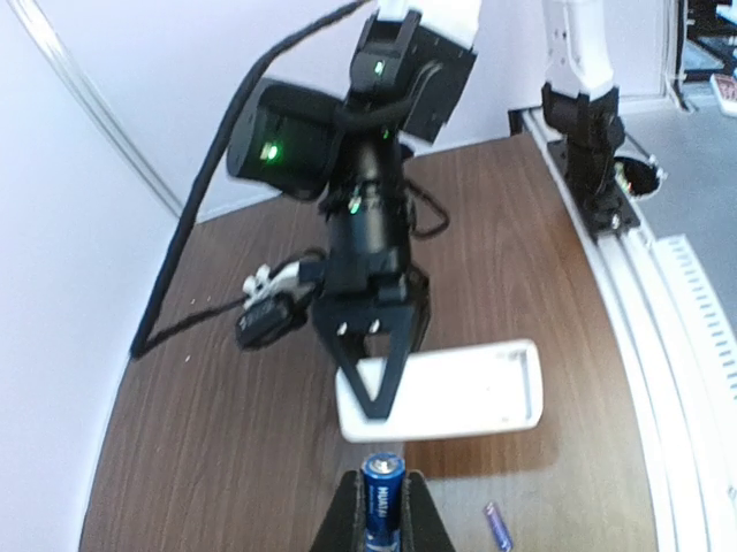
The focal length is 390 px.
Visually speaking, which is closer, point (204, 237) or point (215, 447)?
point (215, 447)

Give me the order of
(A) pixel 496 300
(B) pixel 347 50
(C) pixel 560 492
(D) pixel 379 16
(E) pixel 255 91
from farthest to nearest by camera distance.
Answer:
(B) pixel 347 50
(A) pixel 496 300
(C) pixel 560 492
(D) pixel 379 16
(E) pixel 255 91

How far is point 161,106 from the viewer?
1.982 feet

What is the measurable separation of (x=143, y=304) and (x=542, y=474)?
2.403 feet

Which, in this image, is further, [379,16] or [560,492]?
[560,492]

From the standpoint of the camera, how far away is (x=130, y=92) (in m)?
0.574

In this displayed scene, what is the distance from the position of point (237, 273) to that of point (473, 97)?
1.596ft

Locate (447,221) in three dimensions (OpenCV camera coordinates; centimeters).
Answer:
(9.0, -8.7, 49.6)

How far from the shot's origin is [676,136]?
443mm

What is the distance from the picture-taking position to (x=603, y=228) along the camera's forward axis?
0.390 meters

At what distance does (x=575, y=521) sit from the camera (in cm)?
24.7

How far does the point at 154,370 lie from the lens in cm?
52.0

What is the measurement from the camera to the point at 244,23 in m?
0.489

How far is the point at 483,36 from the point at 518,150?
192mm

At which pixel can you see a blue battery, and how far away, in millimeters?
(381, 495), 88 millimeters

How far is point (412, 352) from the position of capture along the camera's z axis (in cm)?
24.9

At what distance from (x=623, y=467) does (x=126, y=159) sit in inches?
37.16

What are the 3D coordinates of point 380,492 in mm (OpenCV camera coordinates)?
(1, 52, 88)
